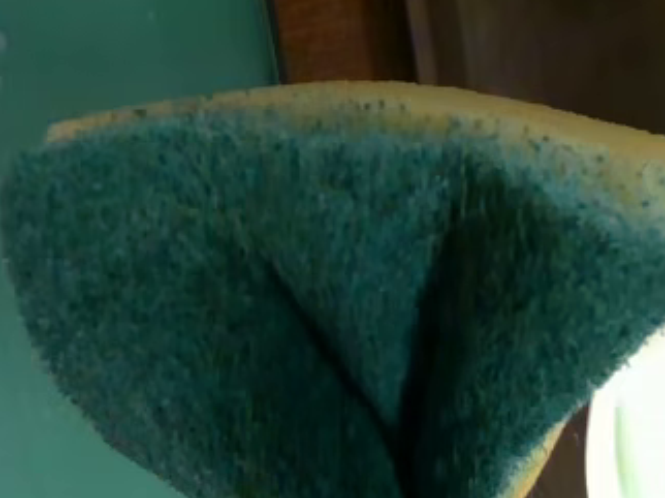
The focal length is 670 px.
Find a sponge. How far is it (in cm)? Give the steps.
Location: (343, 273)
Endpoints: (82, 120), (547, 431)
Size in pixels = √((547 − 82)² + (431 − 120)²) = 559 px
Real size ≈ 5.5 cm
Depth = focal length × real size / size in pixels = 670 × 5.5 / 559 = 6.6 cm
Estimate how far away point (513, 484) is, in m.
0.071
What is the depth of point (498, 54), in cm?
17.9
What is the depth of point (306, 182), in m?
0.064
